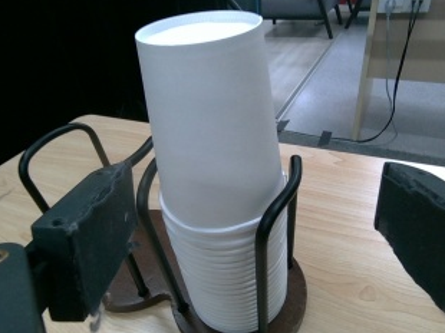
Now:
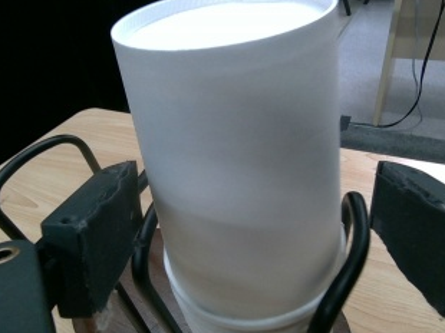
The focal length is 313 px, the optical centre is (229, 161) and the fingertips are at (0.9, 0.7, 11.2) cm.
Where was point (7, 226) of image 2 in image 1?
[36, 195]
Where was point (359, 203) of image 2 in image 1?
[297, 161]
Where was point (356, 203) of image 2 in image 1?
[296, 160]
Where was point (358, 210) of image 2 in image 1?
[295, 164]
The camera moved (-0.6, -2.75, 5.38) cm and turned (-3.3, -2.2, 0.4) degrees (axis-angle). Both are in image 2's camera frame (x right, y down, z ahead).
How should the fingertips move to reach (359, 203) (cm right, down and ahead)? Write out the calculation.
Same point in image 1: (297, 161)
Lens distortion: small
Corrected for the turn = (297, 161) rotated by (3.3, 2.2, -0.4) degrees = (310, 142)
Parallax in y = 142 - 203 = -61 px
Pixels from centre = 142 - 161 = -19 px
Depth = (focal length * move down - pixels from centre * move ahead) / parallax = (313 * (-2.75) - (-19) * 5.38) / (-61) = (-860.75 - (-102.22)) / (-61) = -758.53 / (-61) = 12.4 cm
Right of the camera = (x - centre x) * depth / focal length = (359 - 229) * 12.4 / 313 = 5.2 cm
Down from the camera = (y - centre y) * depth / focal length = (203 - 161) * 12.4 / 313 = 1.7 cm
Offset = (right, down, depth) - fingertips = (5.2, 1.7, 12.4) - (0.9, 0.7, 11.2) = (4.3, 1.0, 1.2) cm
Between the fingers? maybe
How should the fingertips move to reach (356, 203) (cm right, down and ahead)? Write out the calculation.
Same point in image 1: (296, 160)
Lens distortion: small
Corrected for the turn = (296, 160) rotated by (3.3, 2.2, -0.4) degrees = (309, 141)
Parallax in y = 141 - 203 = -62 px
Pixels from centre = 141 - 161 = -20 px
Depth = (focal length * move down - pixels from centre * move ahead) / parallax = (313 * (-2.75) - (-20) * 5.38) / (-62) = (-860.75 - (-107.6)) / (-62) = -753.15 / (-62) = 12.1 cm
Right of the camera = (x - centre x) * depth / focal length = (356 - 229) * 12.1 / 313 = 4.9 cm
Down from the camera = (y - centre y) * depth / focal length = (203 - 161) * 12.1 / 313 = 1.6 cm
Offset = (right, down, depth) - fingertips = (4.9, 1.6, 12.1) - (0.9, 0.7, 11.2) = (4.0, 0.9, 0.9) cm
Between the fingers? maybe
